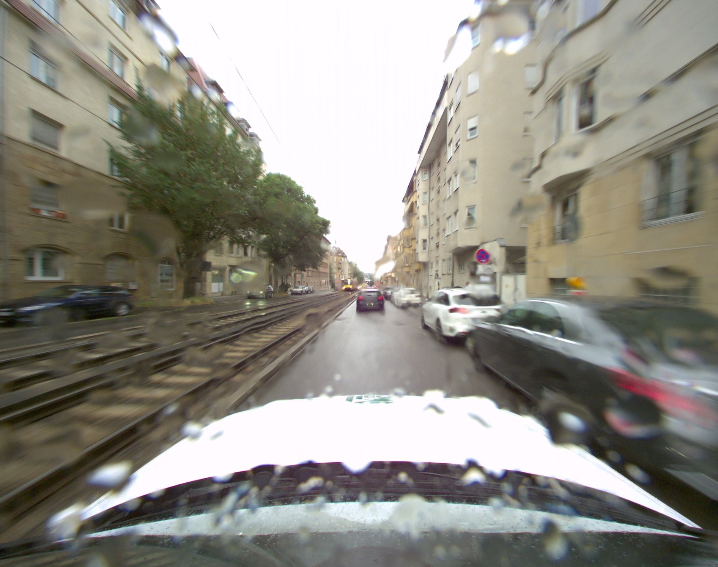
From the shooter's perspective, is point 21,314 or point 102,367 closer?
point 102,367

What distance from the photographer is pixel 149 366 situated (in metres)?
5.40

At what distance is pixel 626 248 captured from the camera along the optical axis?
7.20 m

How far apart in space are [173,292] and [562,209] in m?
27.1

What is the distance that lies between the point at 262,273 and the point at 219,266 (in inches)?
494

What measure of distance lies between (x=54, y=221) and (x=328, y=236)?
29086 mm

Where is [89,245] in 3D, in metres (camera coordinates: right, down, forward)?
(-15.63, -2.16, 17.10)

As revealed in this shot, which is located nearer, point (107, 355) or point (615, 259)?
point (107, 355)

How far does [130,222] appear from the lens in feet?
65.7

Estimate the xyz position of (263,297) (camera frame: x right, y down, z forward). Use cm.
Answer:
(-1048, 156, 3187)

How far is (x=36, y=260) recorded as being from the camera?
48.7ft

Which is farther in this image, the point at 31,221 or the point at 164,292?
the point at 164,292

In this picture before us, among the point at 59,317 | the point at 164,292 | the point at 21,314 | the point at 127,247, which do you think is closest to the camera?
the point at 21,314

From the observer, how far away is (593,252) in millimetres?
8280

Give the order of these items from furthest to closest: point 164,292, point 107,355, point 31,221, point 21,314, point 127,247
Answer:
point 164,292 → point 127,247 → point 31,221 → point 21,314 → point 107,355

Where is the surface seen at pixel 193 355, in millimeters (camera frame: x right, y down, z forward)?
(-3749, 1617, 6580)

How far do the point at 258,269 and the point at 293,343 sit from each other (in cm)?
3714

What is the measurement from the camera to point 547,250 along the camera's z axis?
1052cm

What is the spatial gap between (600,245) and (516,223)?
969cm

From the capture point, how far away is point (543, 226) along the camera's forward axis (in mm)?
10789

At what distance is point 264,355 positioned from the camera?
6.73 meters

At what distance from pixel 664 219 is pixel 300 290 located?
45839 mm

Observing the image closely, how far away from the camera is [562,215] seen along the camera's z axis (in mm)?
10404
